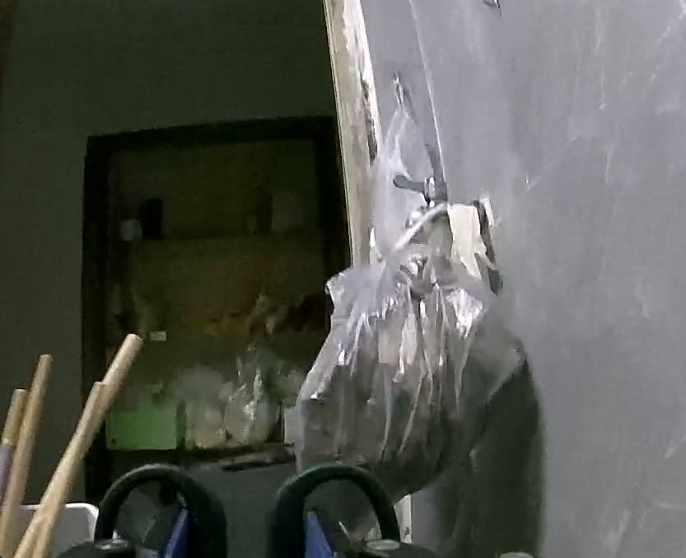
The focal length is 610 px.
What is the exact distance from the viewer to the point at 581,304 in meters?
0.52

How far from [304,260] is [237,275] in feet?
0.82

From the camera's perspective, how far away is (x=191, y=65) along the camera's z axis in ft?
7.49

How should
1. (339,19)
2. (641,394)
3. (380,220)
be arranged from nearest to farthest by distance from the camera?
1. (641,394)
2. (380,220)
3. (339,19)

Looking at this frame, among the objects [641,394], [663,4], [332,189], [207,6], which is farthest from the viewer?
[332,189]

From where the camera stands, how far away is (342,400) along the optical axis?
0.57 m

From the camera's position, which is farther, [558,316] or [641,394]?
[558,316]

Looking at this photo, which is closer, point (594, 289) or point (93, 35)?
point (594, 289)

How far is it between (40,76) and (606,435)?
2.43m

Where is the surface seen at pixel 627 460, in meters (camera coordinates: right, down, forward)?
(0.228, 0.131, 0.426)

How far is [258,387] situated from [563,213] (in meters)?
1.70

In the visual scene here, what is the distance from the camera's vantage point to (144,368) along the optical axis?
6.842 feet

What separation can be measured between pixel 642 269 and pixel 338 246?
5.884ft

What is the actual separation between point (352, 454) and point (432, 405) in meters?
0.09

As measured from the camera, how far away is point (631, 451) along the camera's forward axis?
42.2cm

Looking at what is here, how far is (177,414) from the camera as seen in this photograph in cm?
200.9

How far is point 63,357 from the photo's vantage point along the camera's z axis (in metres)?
1.98

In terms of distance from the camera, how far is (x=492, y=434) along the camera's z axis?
0.74m

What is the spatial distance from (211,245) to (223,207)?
16.3 centimetres

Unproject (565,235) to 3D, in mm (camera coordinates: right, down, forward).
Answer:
(207, -45, 543)

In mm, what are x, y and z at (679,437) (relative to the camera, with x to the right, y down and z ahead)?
(233, 96, 360)

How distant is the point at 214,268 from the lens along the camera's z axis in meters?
2.22

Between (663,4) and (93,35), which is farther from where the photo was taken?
(93,35)
